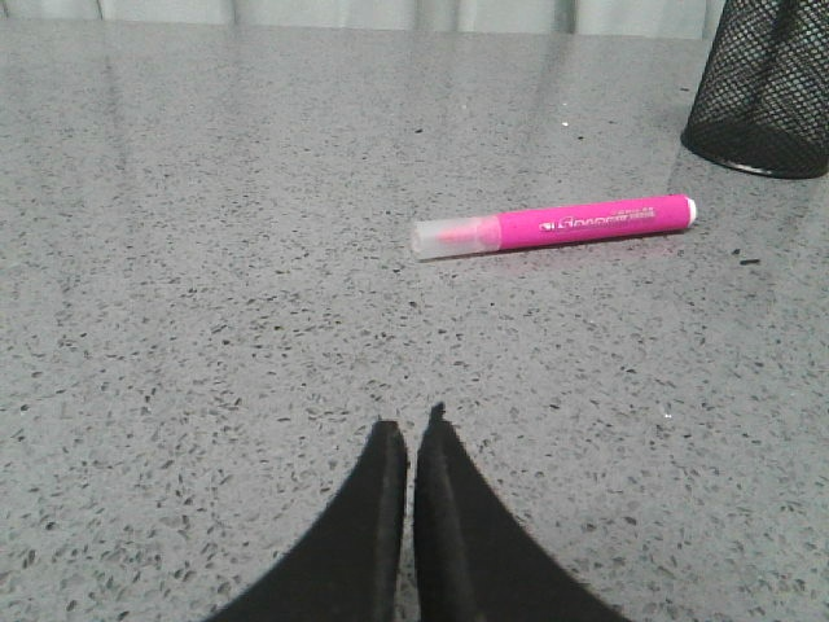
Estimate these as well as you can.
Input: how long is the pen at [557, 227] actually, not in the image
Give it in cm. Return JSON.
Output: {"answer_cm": 13.0}
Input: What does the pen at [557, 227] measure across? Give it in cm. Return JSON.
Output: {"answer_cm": 1.6}
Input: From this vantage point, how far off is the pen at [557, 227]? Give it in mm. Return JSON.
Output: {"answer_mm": 267}
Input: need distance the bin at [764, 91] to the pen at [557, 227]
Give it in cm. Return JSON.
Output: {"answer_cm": 15.7}
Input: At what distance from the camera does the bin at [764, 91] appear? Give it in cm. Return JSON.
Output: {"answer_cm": 33.3}
